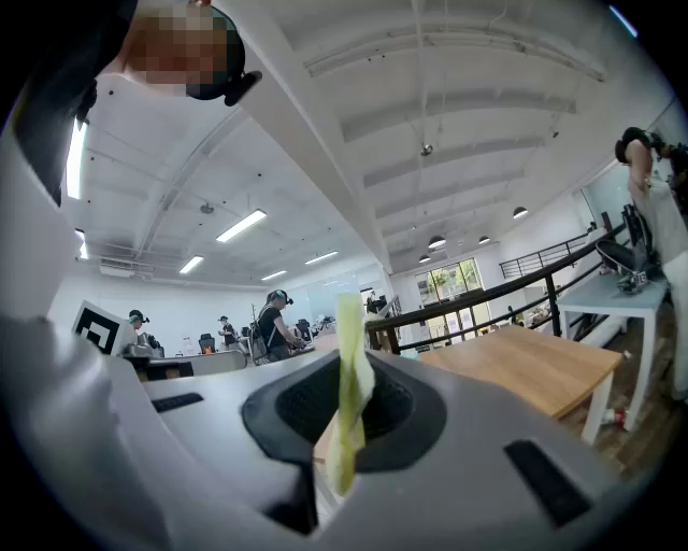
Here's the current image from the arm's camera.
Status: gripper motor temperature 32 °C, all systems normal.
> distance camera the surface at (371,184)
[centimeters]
331 cm.
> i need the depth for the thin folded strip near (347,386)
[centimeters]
9 cm.
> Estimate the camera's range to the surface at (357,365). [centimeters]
9 cm.
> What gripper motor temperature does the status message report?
32 °C
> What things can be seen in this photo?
A grey gripper, a pale yellow-green strip, a wooden-topped table, a black railing, ceiling lights, a black and white square marker and several people.
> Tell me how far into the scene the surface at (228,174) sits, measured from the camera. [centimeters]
215 cm.
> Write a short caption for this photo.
A wide-angle gripper view of a bright white workshop where several people stand at tables.
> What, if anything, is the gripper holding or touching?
A thin pale yellow-green strip
